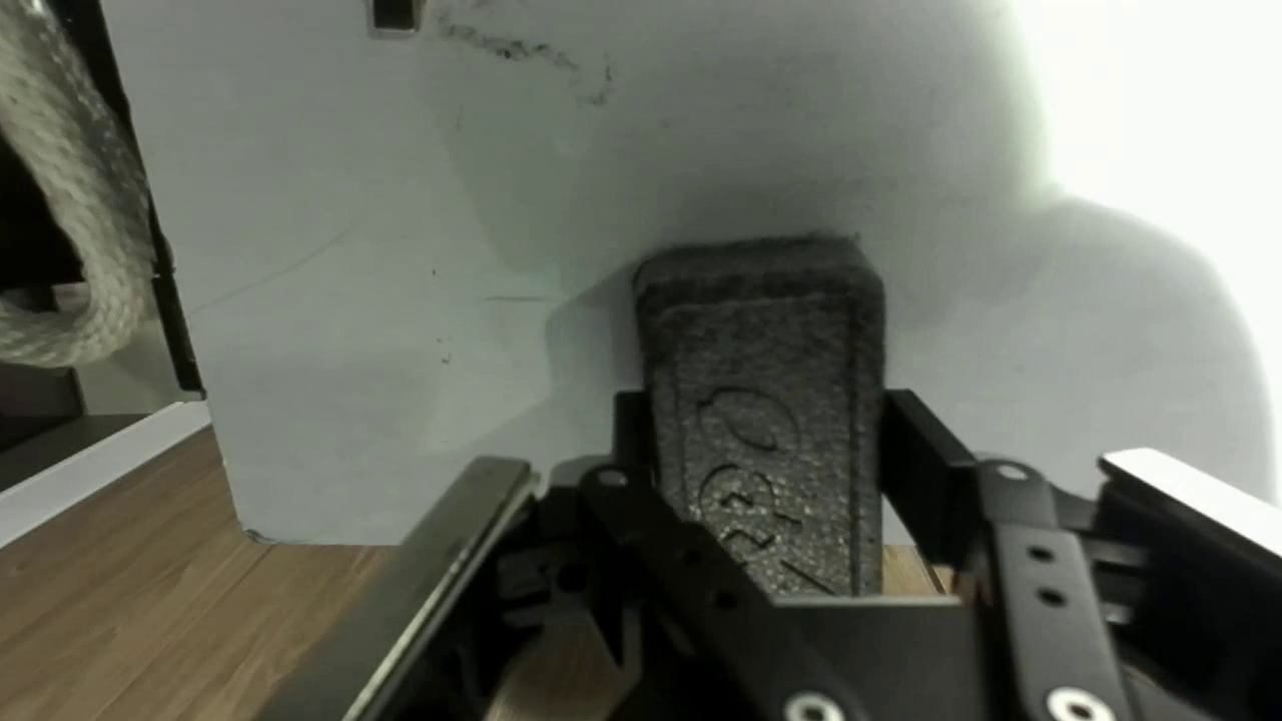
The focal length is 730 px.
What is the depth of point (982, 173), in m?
0.161
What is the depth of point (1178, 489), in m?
0.119
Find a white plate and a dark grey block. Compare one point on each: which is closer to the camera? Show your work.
White plate: pixel (330, 231), depth ≈ 18.2 cm
Dark grey block: pixel (767, 402), depth ≈ 15.5 cm
Compare the depths: 15.5 < 18.2
Closer to the camera: dark grey block
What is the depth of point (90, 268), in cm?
21.8
